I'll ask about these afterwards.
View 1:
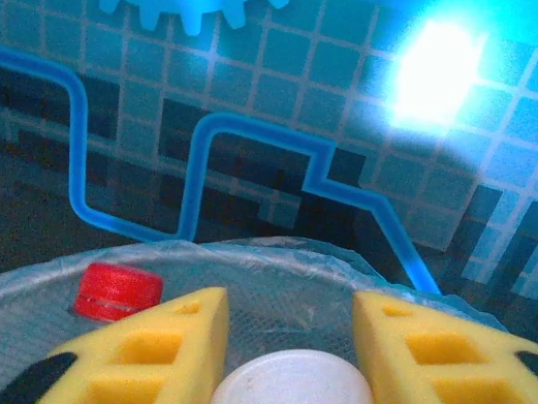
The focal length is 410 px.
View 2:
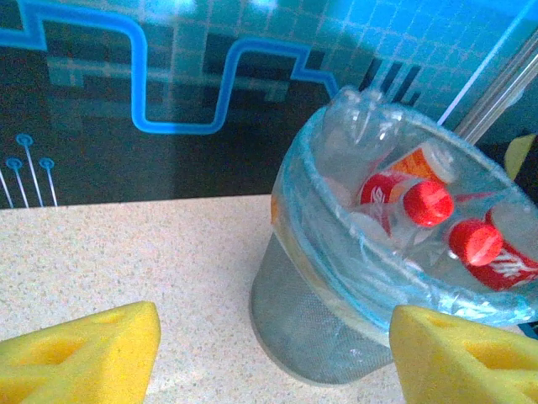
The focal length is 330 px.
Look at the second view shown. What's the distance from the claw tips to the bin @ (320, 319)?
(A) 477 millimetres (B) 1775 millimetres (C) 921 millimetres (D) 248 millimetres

D

